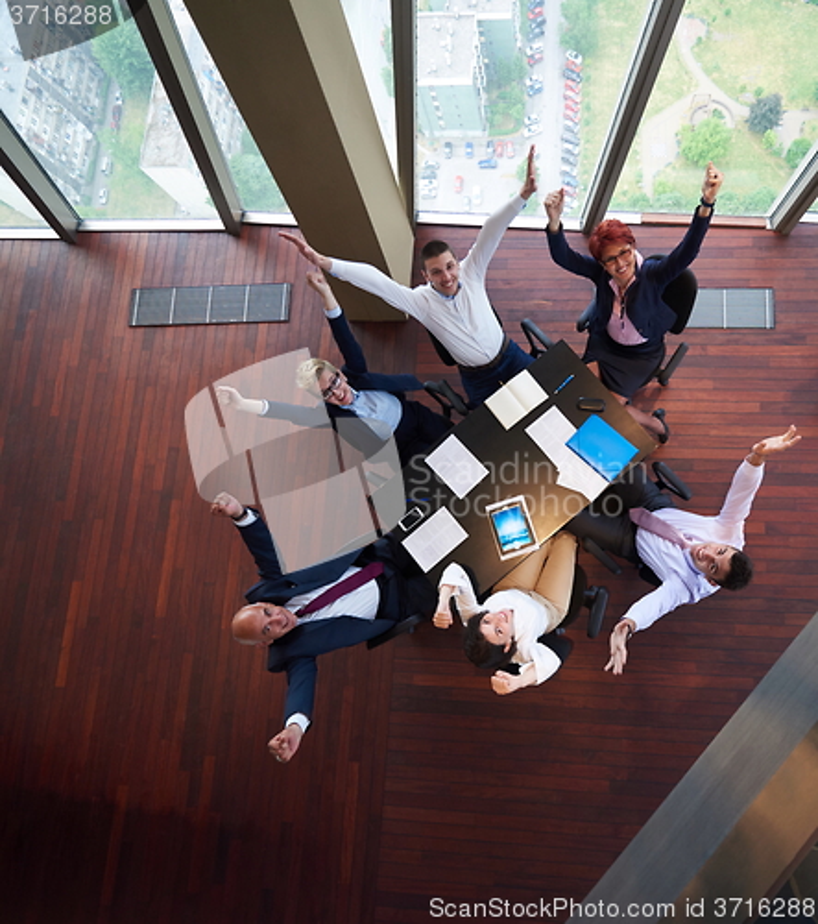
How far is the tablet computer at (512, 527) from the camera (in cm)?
318.8
